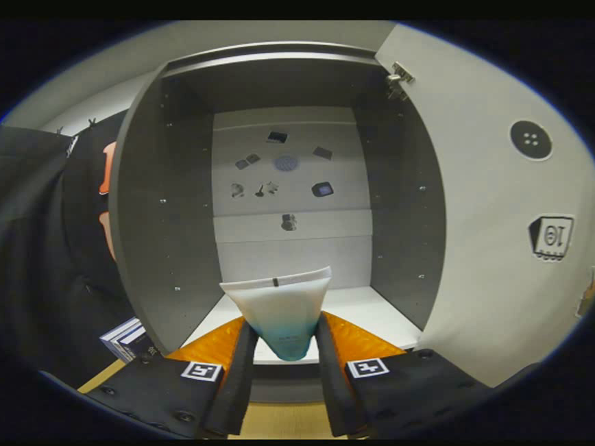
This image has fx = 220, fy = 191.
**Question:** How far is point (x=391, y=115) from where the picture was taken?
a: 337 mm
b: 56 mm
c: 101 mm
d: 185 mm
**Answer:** a

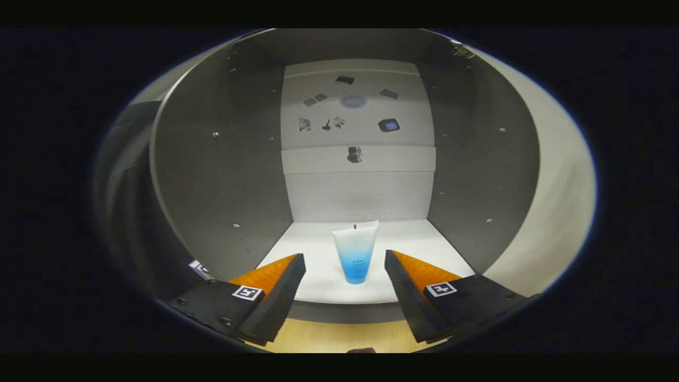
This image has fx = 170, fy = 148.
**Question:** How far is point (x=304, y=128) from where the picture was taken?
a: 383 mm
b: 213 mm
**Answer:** a

